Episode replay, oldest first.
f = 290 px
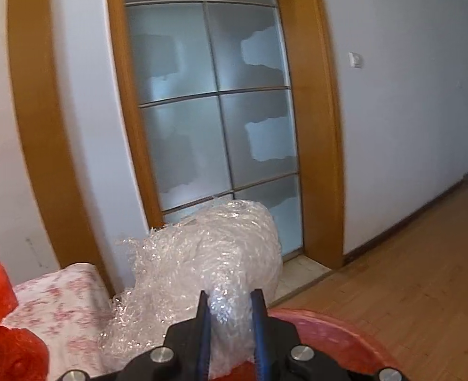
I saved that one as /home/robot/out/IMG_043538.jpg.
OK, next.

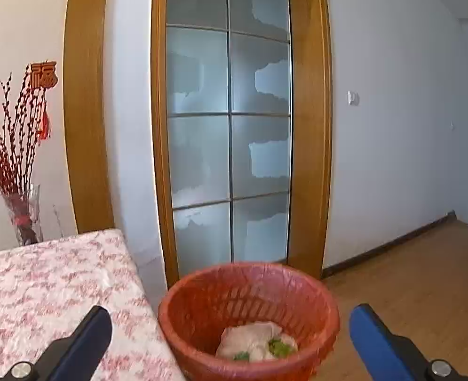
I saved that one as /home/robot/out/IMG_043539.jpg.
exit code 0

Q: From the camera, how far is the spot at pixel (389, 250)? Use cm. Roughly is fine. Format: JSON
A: {"estimate_cm": 224}
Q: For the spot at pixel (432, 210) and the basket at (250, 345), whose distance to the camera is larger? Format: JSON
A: {"estimate": "spot at pixel (432, 210)"}
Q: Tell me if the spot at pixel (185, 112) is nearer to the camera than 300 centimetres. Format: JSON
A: {"estimate": true}
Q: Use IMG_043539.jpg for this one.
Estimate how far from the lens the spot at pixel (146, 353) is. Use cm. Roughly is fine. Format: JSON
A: {"estimate_cm": 30}
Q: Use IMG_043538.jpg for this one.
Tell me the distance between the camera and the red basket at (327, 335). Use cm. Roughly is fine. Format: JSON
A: {"estimate_cm": 30}
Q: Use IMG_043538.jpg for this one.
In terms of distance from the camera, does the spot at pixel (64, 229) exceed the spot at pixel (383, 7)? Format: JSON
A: {"estimate": false}
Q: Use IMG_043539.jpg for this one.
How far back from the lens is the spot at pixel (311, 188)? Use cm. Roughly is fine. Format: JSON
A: {"estimate_cm": 176}
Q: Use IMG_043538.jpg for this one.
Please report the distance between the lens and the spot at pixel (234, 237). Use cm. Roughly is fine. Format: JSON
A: {"estimate_cm": 14}
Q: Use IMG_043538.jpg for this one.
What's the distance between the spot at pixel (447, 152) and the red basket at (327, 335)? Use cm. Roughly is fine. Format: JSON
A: {"estimate_cm": 283}
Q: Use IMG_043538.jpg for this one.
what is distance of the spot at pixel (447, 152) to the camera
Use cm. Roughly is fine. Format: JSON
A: {"estimate_cm": 225}
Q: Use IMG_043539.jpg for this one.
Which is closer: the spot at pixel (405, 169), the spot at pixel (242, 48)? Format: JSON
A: {"estimate": "spot at pixel (242, 48)"}
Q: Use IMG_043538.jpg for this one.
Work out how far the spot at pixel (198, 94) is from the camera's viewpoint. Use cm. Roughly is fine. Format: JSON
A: {"estimate_cm": 132}
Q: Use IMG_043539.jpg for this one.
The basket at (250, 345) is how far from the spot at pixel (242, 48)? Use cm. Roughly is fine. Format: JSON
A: {"estimate_cm": 157}
